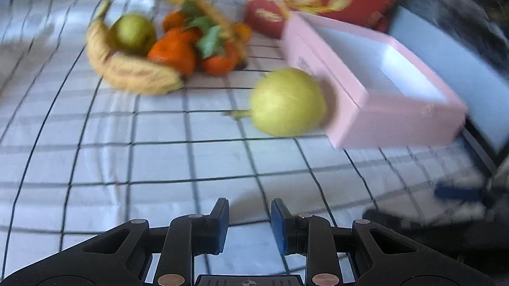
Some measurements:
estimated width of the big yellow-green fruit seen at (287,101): 62 mm
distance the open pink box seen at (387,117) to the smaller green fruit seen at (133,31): 274 mm
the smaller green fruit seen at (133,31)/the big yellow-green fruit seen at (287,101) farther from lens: the smaller green fruit
